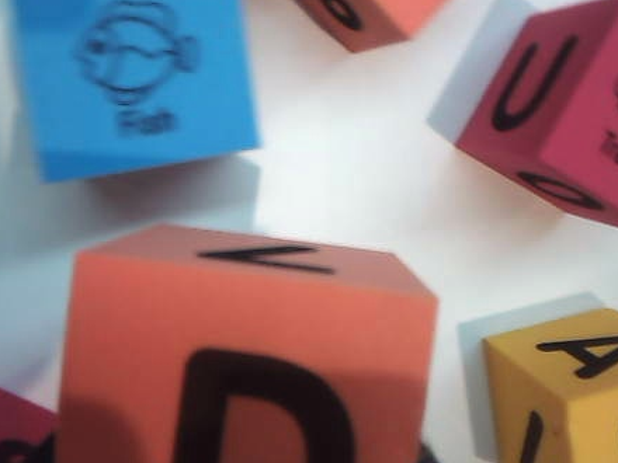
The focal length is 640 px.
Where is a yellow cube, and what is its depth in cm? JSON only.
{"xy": [610, 420], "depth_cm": 18.1}
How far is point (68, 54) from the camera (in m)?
0.14
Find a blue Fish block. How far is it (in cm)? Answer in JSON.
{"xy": [135, 66], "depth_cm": 14.2}
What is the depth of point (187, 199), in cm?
19.9
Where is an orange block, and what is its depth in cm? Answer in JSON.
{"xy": [245, 373], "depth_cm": 8.2}
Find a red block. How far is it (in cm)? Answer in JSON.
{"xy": [606, 111], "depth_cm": 16.7}
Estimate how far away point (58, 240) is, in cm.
19.3
